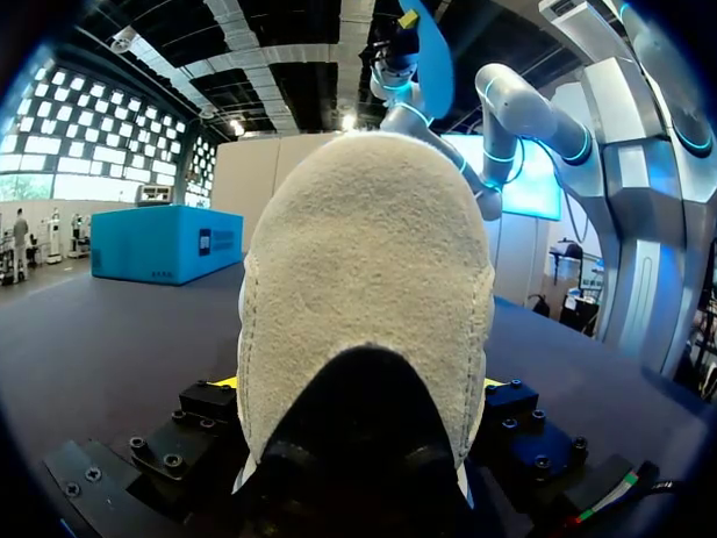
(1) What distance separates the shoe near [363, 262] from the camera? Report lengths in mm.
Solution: 64 mm
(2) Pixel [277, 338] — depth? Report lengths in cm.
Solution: 6.2 cm
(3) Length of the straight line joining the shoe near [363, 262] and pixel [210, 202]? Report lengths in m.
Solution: 2.946 m
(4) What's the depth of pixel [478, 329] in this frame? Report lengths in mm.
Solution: 64 mm
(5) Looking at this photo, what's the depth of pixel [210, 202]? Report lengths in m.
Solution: 2.363 m
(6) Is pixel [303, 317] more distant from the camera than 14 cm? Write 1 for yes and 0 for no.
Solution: 0
